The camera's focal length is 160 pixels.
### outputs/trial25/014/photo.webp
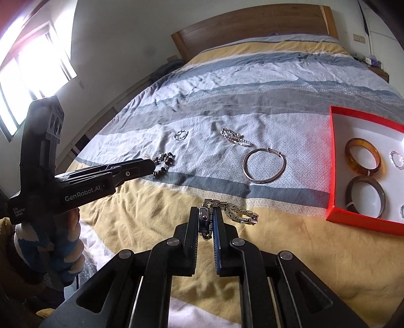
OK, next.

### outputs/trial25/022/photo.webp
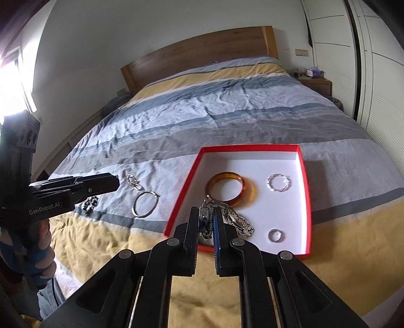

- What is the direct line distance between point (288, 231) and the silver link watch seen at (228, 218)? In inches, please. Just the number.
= 5.2
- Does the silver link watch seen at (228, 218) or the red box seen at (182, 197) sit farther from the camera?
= red box
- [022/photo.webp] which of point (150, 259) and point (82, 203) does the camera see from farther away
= point (82, 203)
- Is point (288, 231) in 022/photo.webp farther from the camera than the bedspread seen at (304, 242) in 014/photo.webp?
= Yes.
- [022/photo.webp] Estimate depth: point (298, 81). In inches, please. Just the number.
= 29.0
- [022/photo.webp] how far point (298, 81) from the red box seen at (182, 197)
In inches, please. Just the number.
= 39.4
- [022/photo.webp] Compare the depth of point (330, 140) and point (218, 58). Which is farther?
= point (218, 58)
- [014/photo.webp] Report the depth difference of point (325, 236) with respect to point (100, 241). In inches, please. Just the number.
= -4.6
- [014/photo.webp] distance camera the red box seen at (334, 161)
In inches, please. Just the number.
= 5.7
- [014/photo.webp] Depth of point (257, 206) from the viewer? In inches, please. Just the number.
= 7.7
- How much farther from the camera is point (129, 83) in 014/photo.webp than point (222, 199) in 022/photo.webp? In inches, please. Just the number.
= 47.8
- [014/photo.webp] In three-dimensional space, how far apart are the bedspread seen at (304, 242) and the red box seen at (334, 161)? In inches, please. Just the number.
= 4.1
